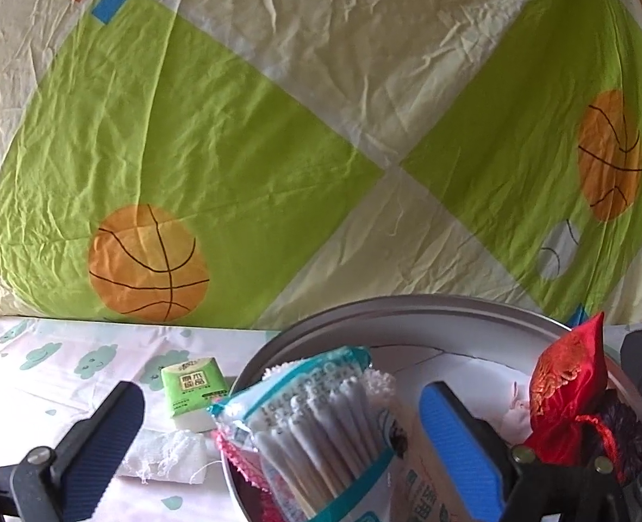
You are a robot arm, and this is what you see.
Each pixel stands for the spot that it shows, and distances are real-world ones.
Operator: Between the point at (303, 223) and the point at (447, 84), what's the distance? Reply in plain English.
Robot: It comes to 18.9 centimetres.
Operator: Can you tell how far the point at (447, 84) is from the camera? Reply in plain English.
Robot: It's roughly 25.1 centimetres from the lens.
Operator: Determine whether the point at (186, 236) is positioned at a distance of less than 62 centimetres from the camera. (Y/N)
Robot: Y.
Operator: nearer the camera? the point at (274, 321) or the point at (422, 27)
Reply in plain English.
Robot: The point at (422, 27), by the look of it.
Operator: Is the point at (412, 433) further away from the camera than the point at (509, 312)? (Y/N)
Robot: N.
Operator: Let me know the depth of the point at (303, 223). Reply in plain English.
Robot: Maybe 30.4 centimetres.
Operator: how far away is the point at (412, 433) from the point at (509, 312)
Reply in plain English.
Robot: Roughly 19.3 centimetres.
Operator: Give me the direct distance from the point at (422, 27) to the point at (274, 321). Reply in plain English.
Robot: roughly 33.5 centimetres
